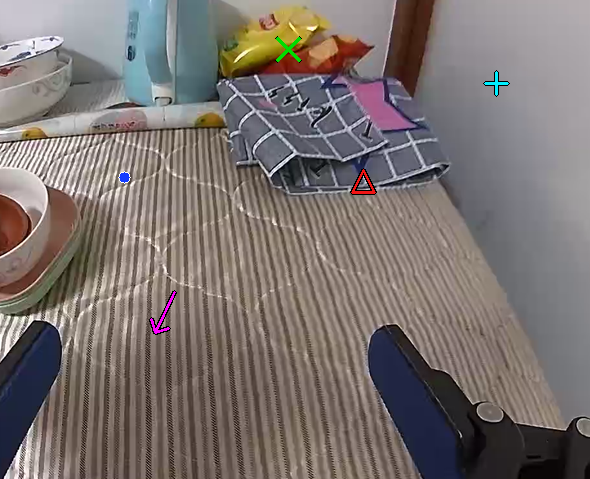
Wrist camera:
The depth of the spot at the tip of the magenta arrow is 0.298 meters.
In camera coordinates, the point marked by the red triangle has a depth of 0.469 meters.
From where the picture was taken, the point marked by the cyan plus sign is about 0.508 meters away.
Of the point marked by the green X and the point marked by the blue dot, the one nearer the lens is the point marked by the blue dot.
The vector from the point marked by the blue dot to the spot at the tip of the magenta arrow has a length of 0.210 meters.
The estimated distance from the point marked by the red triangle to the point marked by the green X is 0.240 meters.
